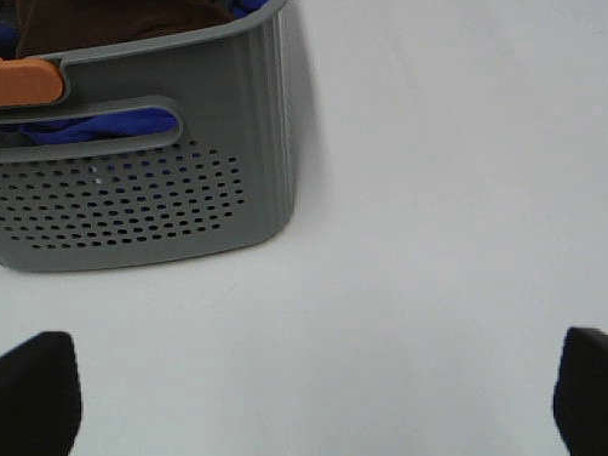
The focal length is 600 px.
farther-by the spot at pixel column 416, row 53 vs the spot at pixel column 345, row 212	12.9 cm
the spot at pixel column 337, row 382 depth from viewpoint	38.8 cm
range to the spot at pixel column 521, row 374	38.2 cm
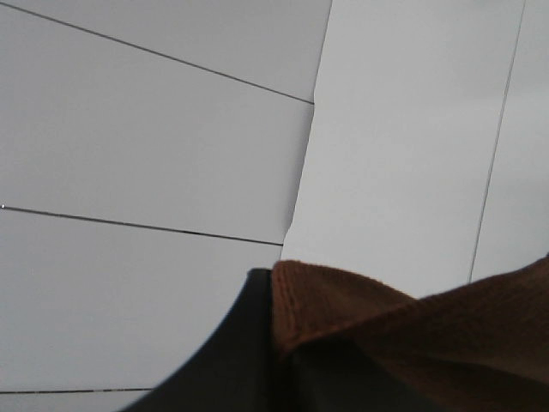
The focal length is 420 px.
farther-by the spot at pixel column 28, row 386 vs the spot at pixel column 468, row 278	24.8 cm
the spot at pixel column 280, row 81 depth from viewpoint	106.1 cm
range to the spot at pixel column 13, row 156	84.2 cm
